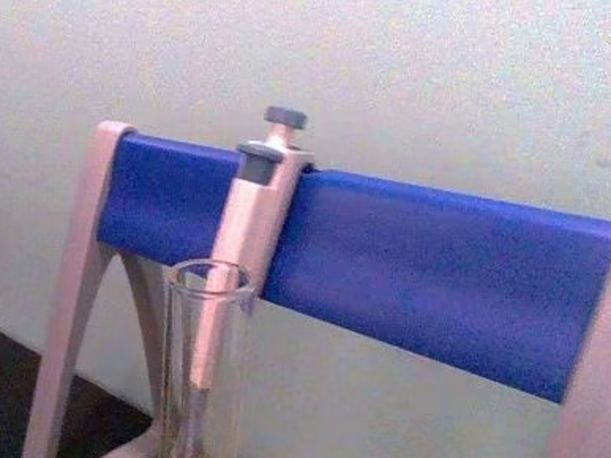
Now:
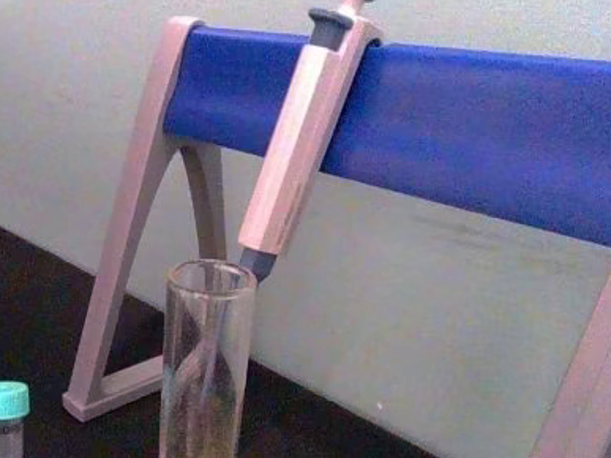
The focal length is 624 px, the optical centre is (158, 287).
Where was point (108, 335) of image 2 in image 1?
[51, 451]
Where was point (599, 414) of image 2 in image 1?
out of view
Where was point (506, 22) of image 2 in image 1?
[436, 126]
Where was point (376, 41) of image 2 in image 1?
[309, 167]
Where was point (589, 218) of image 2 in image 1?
[533, 369]
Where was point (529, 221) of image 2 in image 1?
[474, 366]
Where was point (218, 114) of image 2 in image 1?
[153, 228]
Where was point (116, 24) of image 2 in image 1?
[48, 104]
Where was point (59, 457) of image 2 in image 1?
out of view
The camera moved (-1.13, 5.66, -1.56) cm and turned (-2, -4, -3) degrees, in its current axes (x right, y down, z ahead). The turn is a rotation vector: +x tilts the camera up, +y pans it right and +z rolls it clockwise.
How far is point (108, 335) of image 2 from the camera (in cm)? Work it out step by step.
Match in image 1: (51, 451)
Lens distortion: small
With the camera's turn undone = (51, 451) rotated by (2, 4, 3) degrees = (88, 422)
Disparity in y = 422 - 335 = 87 px
Pixels from centre = 422 - 287 = 135 px
Depth = (focal length × move down - pixels from centre × move ahead) / disparity = (624 × 5.66 - 135 × (-1.56)) / 87 = (3531.84 - (-210.6)) / 87 = 3742.44 / 87 = 43.0 cm
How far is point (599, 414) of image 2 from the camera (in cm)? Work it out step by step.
Match in image 1: out of view, so can't triangulate
Depth ≈ 23.0 cm
